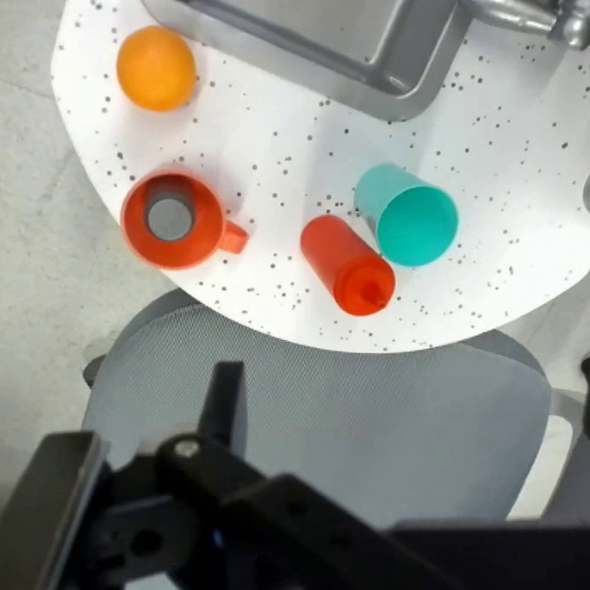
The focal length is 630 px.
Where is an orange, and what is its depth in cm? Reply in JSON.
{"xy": [158, 74], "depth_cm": 31.5}
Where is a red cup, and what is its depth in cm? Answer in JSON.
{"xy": [349, 265], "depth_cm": 33.1}
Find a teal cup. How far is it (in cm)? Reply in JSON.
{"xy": [410, 212], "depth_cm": 34.5}
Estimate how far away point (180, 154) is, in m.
0.370
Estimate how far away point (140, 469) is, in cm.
11.5
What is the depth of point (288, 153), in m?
0.379
